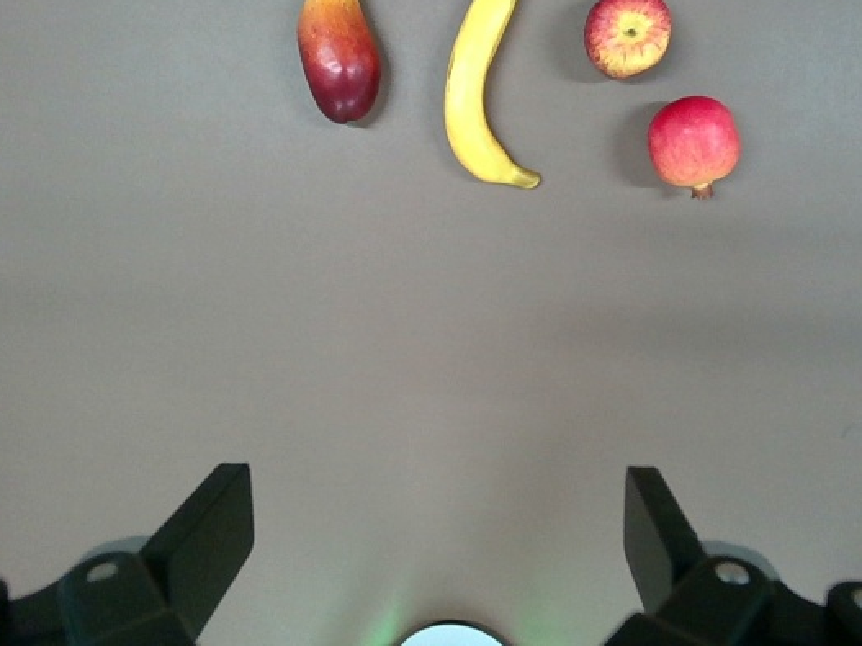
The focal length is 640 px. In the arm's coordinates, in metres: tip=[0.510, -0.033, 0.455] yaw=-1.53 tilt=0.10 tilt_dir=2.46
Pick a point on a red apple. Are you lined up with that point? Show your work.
Red apple: pixel (627, 23)
Spot straight below the gripper: (498, 248)
Gap right in the picture ≈ 0.108 m
Gap up in the picture ≈ 0.193 m
Picture right, in the arm's axes = (cos(yaw), sin(yaw)) = (cos(-1.53), sin(-1.53)) = (0.041, -0.999)
Picture up, in the arm's axes = (-sin(yaw), cos(yaw)) = (0.999, 0.041)
Move = gap right × picture right + gap up × picture up = 0.108 × (0.041, -0.999) + 0.193 × (0.999, 0.041) = (0.197, -0.100) m
Goal = tip + move = (0.510, -0.033) + (0.197, -0.100) = (0.707, -0.133) m
Length of the move = √(0.197² + (-0.100)²) = 0.221 m
Lined up (within 0.02 m)? 0.221 ≥ 0.02, so no
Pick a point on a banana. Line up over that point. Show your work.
Banana: pixel (478, 151)
Spot straight below the gripper: (498, 248)
Gap right in the picture ≈ -0.016 m
Gap up in the picture ≈ 0.093 m
Picture right, in the arm's axes = (cos(yaw), sin(yaw)) = (cos(-1.53), sin(-1.53)) = (0.041, -0.999)
Picture up, in the arm's axes = (-sin(yaw), cos(yaw)) = (0.999, 0.041)
Move = gap right × picture right + gap up × picture up = -0.016 × (0.041, -0.999) + 0.093 × (0.999, 0.041) = (0.092, 0.020) m
Goal = tip + move = (0.510, -0.033) + (0.092, 0.020) = (0.602, -0.013) m
Length of the move = √(0.092² + 0.020²) = 0.094 m
Lined up before moving (within 0.02 m)? 0.094 ≥ 0.02, so no
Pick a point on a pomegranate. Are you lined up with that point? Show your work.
Pomegranate: pixel (692, 134)
Spot straight below the gripper: (498, 248)
Gap right in the picture ≈ 0.162 m
Gap up in the picture ≈ 0.103 m
Picture right, in the arm's axes = (cos(yaw), sin(yaw)) = (cos(-1.53), sin(-1.53)) = (0.041, -0.999)
Picture up, in the arm's axes = (-sin(yaw), cos(yaw)) = (0.999, 0.041)
Move = gap right × picture right + gap up × picture up = 0.162 × (0.041, -0.999) + 0.103 × (0.999, 0.041) = (0.110, -0.158) m
Goal = tip + move = (0.510, -0.033) + (0.110, -0.158) = (0.620, -0.191) m
Length of the move = √(0.110² + (-0.158)²) = 0.193 m
Lined up (within 0.02 m)? 0.193 ≥ 0.02, so no
